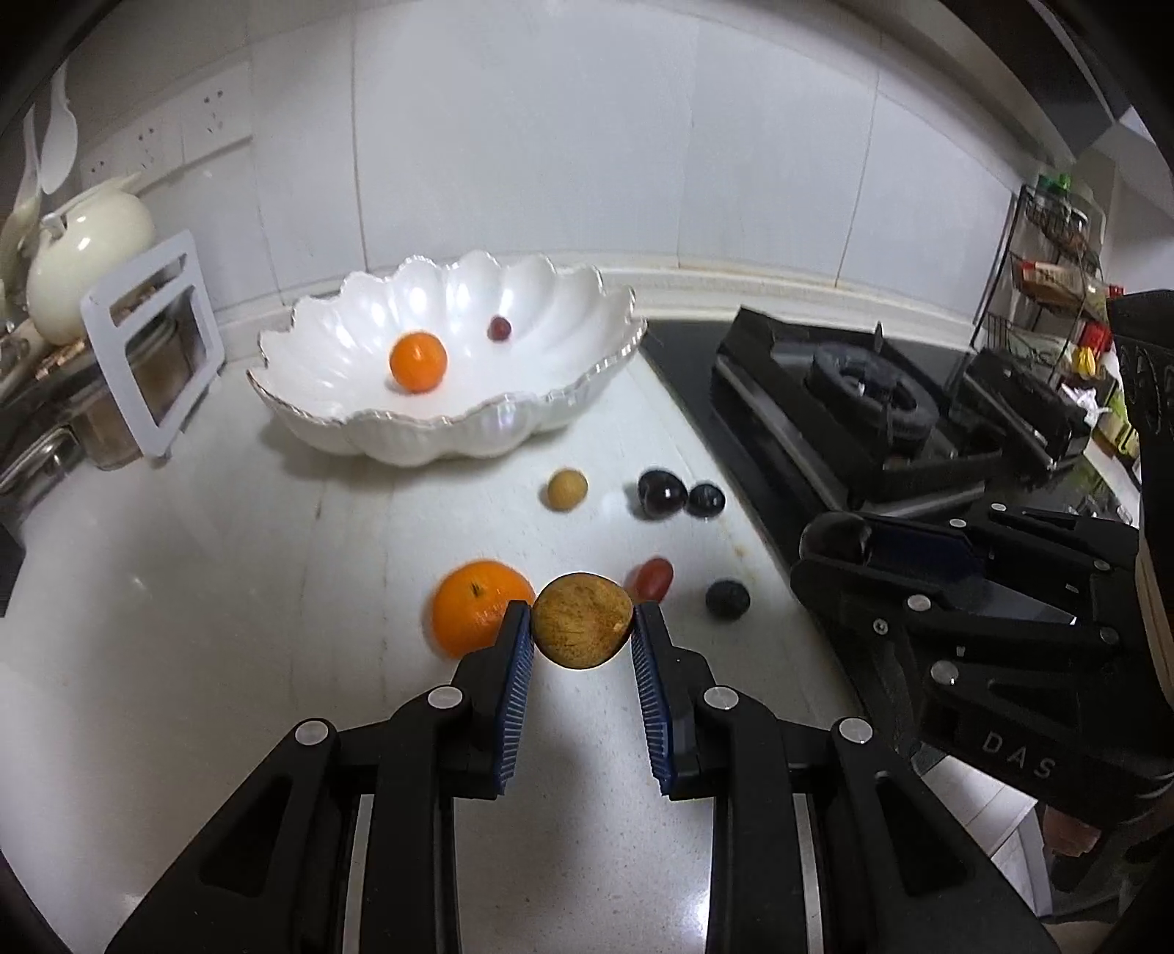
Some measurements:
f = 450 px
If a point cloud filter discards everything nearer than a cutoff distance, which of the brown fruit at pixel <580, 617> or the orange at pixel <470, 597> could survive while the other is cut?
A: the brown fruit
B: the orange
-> B
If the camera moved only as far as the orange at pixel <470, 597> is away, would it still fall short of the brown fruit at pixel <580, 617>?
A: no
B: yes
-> A
